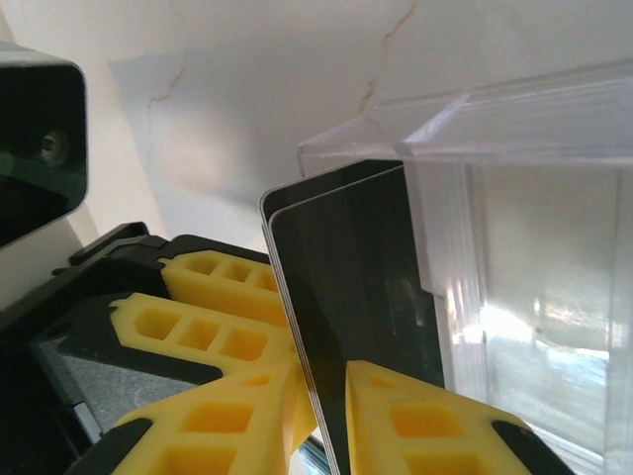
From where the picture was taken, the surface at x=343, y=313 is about 9 centimeters away.
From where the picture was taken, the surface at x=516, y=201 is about 10 centimeters away.
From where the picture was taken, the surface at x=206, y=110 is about 20 centimeters away.
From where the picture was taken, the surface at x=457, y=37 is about 9 centimeters away.
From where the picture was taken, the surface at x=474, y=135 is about 10 centimeters away.
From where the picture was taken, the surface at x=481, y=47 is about 9 centimeters away.
